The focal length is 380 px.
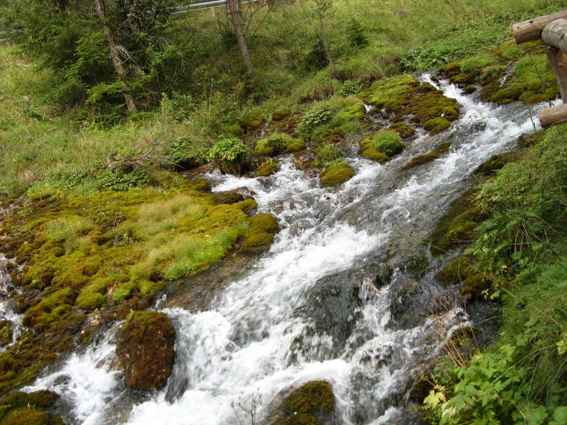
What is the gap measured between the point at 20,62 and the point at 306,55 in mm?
13791

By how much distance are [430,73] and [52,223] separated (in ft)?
46.4

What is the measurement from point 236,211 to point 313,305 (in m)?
4.19

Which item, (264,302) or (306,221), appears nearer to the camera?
(264,302)

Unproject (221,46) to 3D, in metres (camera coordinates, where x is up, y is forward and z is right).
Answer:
(8.35, 19.14, -3.13)

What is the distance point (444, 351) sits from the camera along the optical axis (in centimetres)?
399

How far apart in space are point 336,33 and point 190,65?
7.75m

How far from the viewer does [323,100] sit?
14984 mm

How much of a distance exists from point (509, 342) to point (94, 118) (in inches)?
590

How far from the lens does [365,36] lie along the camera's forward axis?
1855 centimetres

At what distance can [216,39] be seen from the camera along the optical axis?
19219 mm

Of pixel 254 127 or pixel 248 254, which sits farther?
pixel 254 127

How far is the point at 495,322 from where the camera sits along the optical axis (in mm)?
4027

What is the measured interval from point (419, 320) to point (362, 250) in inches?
84.8

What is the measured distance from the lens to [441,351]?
402 centimetres

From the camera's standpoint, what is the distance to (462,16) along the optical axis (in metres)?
19.0

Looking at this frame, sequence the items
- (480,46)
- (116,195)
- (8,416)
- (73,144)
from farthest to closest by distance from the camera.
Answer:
(480,46), (73,144), (116,195), (8,416)

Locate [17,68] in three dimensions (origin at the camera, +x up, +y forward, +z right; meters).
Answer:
(6.66, 17.67, -12.33)

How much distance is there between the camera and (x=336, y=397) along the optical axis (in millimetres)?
4199

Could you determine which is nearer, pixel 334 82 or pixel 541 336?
pixel 541 336

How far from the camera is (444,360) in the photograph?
3609 millimetres

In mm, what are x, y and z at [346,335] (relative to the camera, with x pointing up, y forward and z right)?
(-1595, 4938, 814)

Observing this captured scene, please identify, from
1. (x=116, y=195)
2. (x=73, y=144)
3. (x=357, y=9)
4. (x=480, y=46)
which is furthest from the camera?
(x=357, y=9)
